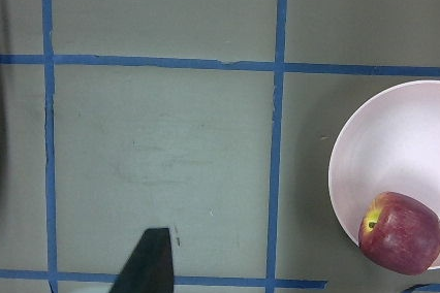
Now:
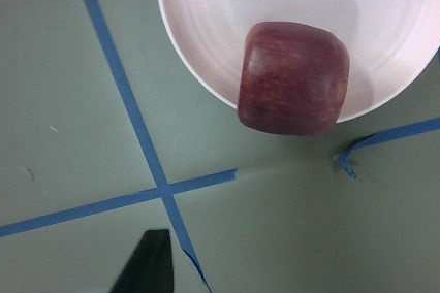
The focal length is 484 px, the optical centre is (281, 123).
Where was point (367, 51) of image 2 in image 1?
out of view
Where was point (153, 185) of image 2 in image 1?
[264, 276]
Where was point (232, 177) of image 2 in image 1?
[322, 287]
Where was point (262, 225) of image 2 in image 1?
out of view
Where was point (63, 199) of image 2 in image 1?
[191, 269]
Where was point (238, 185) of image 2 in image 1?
out of view
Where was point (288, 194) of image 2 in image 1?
out of view
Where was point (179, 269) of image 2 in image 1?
out of view
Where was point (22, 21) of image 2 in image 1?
[224, 139]
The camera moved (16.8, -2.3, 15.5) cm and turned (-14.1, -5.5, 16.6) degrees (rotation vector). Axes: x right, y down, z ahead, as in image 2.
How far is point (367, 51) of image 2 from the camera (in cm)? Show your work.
Match in image 1: out of view, so can't triangulate
Depth ≈ 35.4 cm
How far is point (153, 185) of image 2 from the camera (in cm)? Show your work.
Match in image 1: (264, 276)
Lens distortion: small
Corrected for the turn = (264, 276) rotated by (14.1, 5.5, -16.6) degrees = (336, 146)
Parallax in x = 336 − 153 = 183 px
Pixels from centre = 336 − 281 = 55 px
Depth = (focal length × move right − pixels from centre × move ahead) / parallax = (484 × 16.8 − 55 × 15.5) / 183 = (8131.2 − 852.5) / 183 = 7278.7 / 183 = 39.8 cm
